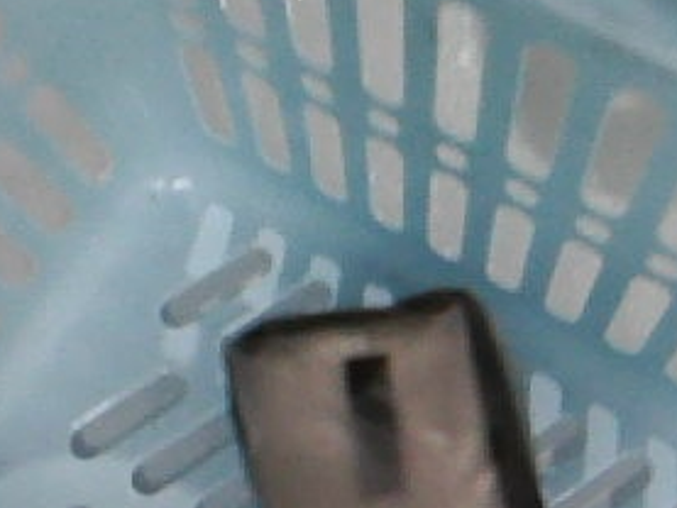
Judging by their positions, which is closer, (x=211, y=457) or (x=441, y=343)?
(x=441, y=343)

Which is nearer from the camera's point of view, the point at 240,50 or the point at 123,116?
the point at 240,50

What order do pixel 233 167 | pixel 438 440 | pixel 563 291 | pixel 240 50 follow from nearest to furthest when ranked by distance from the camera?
pixel 438 440 < pixel 240 50 < pixel 563 291 < pixel 233 167

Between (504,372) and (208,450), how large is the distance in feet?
0.887

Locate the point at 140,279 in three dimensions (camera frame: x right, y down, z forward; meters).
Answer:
(-0.061, 0.008, 0.374)

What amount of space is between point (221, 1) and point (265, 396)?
203mm

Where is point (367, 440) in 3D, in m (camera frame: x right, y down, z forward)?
(0.002, 0.014, 0.088)

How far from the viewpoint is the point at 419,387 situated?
0.291 feet

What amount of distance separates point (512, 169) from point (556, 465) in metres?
0.112

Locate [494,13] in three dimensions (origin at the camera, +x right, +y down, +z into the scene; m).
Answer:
(0.029, -0.044, 0.223)

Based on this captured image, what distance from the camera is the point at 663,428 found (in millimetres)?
344

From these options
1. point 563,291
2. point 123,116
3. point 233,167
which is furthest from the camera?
point 233,167

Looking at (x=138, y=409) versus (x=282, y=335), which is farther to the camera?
(x=138, y=409)

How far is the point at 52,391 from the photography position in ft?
1.188

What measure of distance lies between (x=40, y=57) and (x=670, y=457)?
0.204 m

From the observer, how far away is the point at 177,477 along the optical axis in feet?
1.151

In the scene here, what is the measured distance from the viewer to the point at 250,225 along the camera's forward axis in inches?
14.85

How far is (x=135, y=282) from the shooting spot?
373mm

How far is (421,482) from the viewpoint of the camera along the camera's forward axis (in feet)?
0.287

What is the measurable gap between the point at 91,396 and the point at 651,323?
0.542 ft

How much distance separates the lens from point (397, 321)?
0.296ft

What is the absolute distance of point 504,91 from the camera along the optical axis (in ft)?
0.799

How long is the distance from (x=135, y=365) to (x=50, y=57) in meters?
0.100
